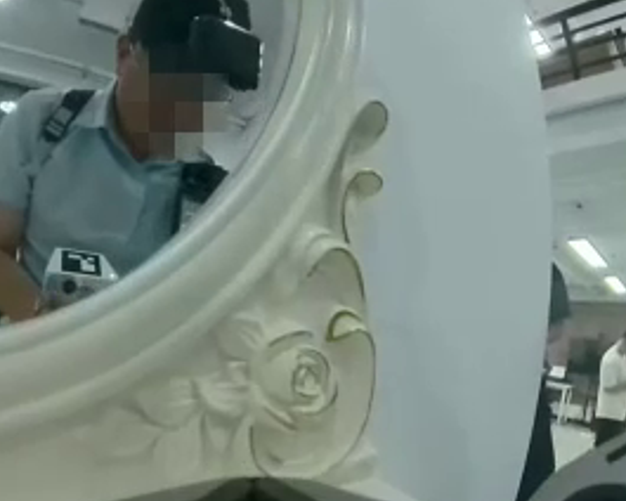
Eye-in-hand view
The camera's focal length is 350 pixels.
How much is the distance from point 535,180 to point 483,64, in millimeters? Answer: 228 mm
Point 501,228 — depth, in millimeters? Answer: 502 mm
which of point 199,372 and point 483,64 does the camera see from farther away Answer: point 483,64
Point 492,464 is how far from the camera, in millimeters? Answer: 477 mm
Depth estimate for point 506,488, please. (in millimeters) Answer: 520 mm
